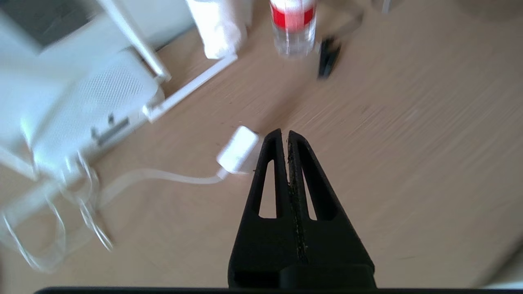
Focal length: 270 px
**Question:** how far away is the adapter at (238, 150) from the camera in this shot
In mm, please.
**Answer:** 330 millimetres

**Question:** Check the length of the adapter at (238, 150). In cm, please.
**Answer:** 6.0 centimetres

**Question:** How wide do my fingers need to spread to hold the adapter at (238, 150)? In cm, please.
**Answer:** 3.4 centimetres

